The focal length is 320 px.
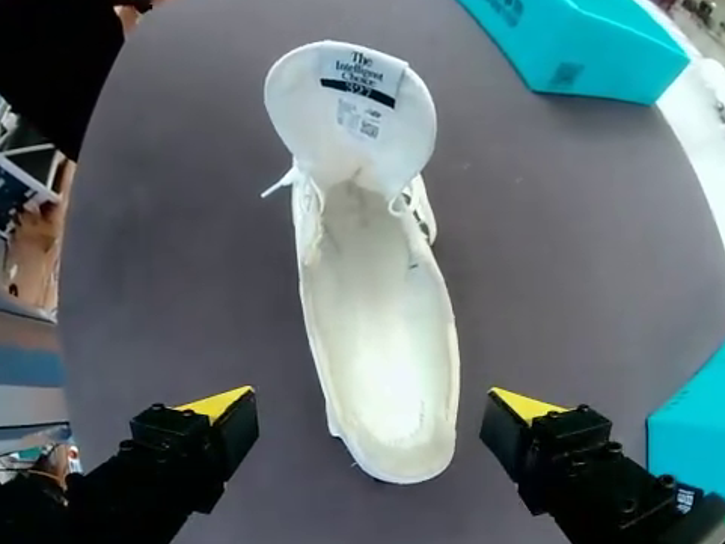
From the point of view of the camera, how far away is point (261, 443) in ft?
0.738

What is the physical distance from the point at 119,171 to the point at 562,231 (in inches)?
20.09

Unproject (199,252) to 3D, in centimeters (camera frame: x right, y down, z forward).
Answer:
(-15.1, -1.9, 26.7)

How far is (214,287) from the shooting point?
0.849ft

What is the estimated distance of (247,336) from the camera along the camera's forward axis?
0.812 ft

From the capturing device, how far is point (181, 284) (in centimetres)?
26.0

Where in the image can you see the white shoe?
[373, 302]

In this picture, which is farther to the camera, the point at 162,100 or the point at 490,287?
the point at 162,100

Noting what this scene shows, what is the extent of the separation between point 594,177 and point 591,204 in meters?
0.041

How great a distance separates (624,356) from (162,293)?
0.460 m

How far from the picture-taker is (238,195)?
0.281 metres

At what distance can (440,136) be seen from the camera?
292 millimetres

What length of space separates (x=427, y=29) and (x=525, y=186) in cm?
27.4

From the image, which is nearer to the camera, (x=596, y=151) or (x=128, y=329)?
(x=128, y=329)

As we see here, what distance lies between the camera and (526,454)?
0.218ft

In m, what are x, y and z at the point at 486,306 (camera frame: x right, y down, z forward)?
(0.103, 0.029, 0.250)

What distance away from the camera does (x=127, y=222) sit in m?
0.280

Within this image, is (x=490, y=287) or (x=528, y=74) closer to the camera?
(x=490, y=287)
